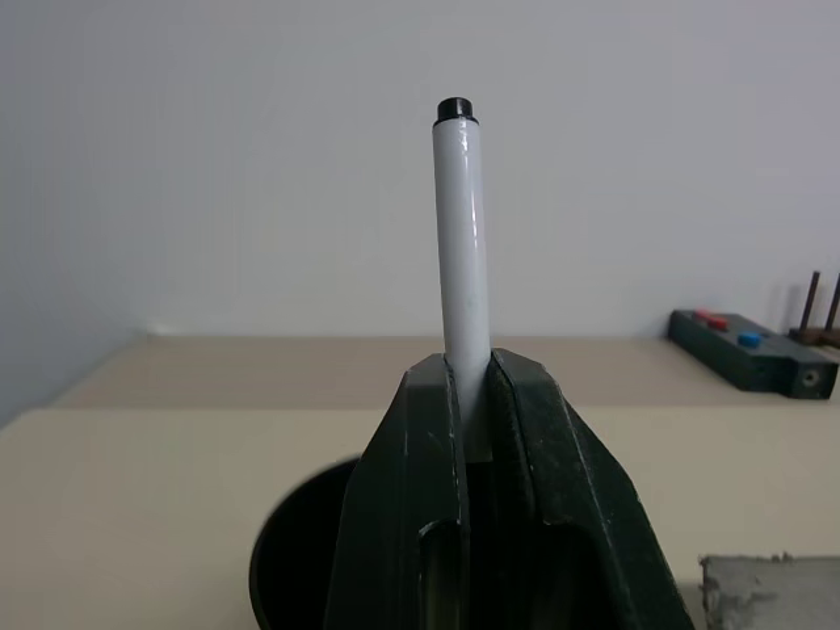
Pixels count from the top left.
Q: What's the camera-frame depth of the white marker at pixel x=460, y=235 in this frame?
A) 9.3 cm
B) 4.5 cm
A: A)
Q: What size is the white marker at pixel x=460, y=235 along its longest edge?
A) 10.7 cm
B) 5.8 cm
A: B)
